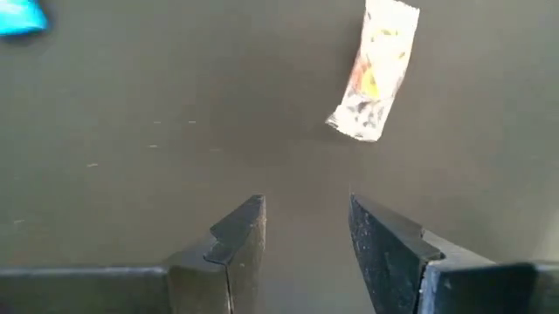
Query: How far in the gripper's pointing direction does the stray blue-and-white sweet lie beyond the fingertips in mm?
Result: 49 millimeters.
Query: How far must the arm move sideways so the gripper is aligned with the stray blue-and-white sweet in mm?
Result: Left 133 millimeters.
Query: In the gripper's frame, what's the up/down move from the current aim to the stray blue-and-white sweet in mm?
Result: Up 71 millimeters.
